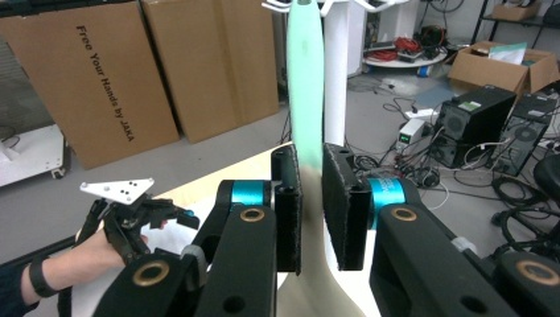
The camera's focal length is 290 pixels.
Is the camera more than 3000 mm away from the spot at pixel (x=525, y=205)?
no
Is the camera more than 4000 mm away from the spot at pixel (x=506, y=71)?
no
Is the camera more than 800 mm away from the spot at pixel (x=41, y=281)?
no
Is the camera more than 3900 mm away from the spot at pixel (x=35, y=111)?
no
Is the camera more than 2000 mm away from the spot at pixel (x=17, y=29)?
no
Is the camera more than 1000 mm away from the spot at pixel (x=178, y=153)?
yes
